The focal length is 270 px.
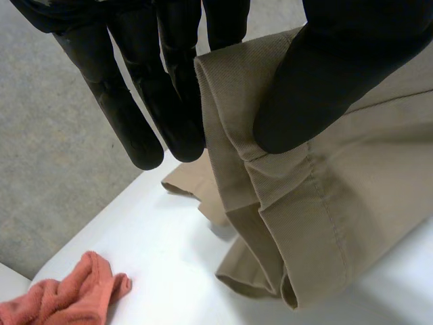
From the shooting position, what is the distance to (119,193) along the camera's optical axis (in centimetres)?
67.6

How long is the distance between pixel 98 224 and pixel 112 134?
0.215 m

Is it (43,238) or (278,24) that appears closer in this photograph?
(43,238)

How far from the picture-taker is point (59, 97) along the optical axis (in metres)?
0.589

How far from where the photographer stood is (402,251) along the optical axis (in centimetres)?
16.8

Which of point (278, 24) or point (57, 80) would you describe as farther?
point (278, 24)

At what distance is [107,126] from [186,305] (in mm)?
512

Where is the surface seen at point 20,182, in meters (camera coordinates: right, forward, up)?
(-0.441, 0.590, -0.040)

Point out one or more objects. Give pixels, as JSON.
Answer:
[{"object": "lifted hem", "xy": [314, 230]}, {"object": "shorts", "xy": [324, 203]}]

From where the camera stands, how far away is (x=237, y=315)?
0.668 ft

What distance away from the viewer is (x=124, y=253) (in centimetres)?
39.7

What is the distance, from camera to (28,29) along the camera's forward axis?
1.788ft

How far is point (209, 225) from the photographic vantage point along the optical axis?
0.312 metres

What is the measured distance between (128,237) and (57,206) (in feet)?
1.020

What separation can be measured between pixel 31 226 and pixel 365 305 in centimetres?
69.6

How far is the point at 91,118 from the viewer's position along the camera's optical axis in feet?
2.039

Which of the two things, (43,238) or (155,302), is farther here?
(43,238)

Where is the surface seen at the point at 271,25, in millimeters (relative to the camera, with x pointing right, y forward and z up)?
(155, 761, 402)
